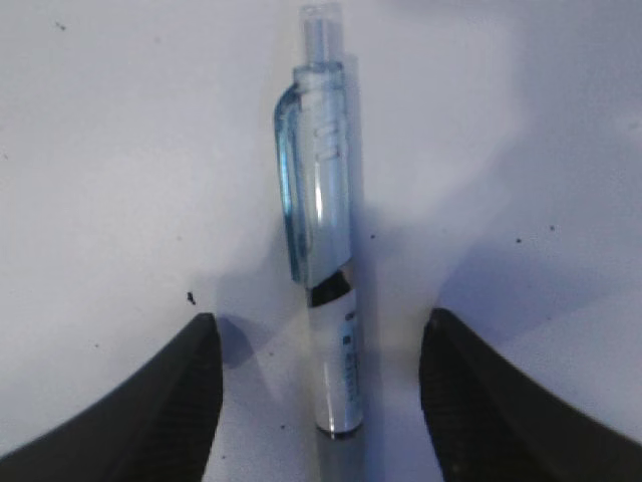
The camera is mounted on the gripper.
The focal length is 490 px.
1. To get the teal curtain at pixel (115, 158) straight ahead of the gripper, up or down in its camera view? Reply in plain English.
I'd need a view that shows the teal curtain, and this one doesn't.
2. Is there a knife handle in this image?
No.
3. Find a translucent blue clip pen and give the pixel.
(323, 231)
